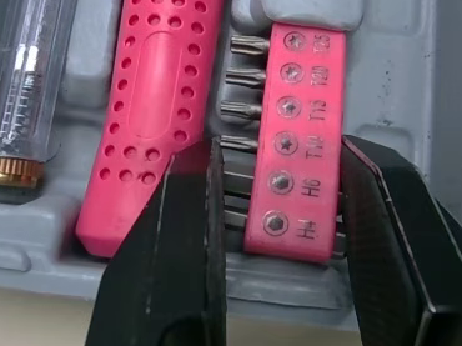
Prompt: Give me the longest visible dimension of the bit strip.
Response: Looks like 1.9 in.

